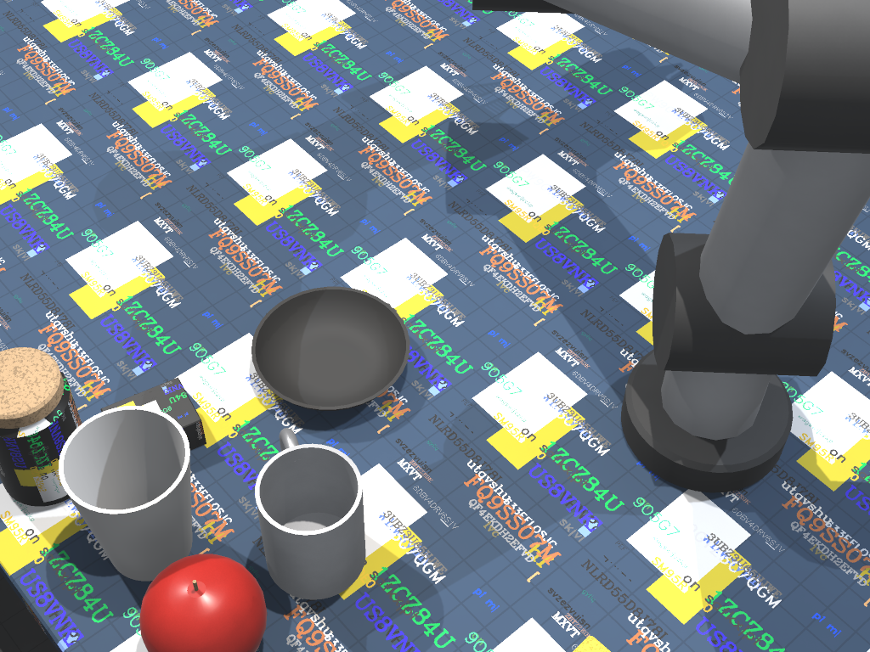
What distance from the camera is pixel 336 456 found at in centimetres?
86.4

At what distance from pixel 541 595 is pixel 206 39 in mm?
691

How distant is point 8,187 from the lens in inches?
45.06

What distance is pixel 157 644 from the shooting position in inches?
31.68

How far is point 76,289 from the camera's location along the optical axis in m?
1.07

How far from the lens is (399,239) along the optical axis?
3.645 ft

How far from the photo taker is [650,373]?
0.98 metres

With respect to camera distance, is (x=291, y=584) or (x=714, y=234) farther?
(x=291, y=584)

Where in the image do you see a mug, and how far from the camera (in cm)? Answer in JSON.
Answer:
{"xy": [311, 503], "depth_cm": 91.9}

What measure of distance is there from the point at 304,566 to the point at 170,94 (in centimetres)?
56.6

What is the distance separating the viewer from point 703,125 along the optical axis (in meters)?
1.22

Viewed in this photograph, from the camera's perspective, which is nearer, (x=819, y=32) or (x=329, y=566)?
(x=819, y=32)

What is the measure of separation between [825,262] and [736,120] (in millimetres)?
493

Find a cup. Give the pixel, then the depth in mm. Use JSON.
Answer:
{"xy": [130, 476], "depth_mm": 898}

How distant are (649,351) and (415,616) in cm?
30.4

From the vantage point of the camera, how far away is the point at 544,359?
1028 millimetres

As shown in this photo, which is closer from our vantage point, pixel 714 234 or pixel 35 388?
pixel 714 234

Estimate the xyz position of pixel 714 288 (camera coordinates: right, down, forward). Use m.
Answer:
(0.179, -0.024, 0.812)

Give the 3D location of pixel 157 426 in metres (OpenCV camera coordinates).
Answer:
(-0.188, 0.068, 0.861)
